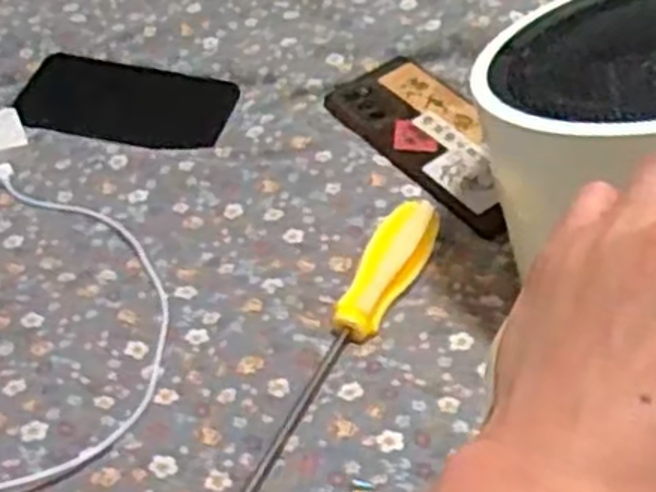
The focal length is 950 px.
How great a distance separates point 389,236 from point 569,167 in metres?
0.125

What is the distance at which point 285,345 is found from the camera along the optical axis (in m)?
0.500

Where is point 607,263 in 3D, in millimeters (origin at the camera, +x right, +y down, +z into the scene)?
(84, 5, 291)

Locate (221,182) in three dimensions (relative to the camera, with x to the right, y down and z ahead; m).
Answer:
(-0.069, -0.042, 0.603)

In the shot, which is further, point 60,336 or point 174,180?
point 174,180

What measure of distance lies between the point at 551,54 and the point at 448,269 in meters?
0.134

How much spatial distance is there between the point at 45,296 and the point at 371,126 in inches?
9.27

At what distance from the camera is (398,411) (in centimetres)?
46.3

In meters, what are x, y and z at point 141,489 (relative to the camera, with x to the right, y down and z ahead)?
(-0.086, 0.112, 0.442)

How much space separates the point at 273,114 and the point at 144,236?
132mm

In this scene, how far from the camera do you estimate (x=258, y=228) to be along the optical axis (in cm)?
57.5

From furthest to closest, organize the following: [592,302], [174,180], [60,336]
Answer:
[174,180] → [60,336] → [592,302]

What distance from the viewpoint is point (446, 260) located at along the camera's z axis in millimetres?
546

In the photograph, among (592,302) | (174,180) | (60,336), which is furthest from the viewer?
(174,180)

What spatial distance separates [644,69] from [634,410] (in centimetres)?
26.0

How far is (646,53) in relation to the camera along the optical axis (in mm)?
481

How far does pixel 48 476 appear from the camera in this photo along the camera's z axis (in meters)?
0.445

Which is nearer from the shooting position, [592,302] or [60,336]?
[592,302]

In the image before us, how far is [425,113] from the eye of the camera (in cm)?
63.0

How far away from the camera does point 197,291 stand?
54.0 cm

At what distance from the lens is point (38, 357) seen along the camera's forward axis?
0.506 metres

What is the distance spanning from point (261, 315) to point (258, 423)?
2.77 inches
